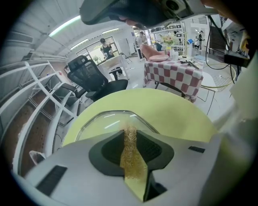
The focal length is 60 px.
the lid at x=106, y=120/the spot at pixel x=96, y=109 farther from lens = the spot at pixel x=96, y=109
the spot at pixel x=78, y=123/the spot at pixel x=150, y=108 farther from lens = the spot at pixel x=78, y=123
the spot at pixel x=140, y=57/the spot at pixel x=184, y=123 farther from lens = the spot at pixel x=140, y=57
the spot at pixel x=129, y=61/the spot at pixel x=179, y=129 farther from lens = the spot at pixel x=129, y=61
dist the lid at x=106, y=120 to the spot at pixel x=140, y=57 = 3.86 m
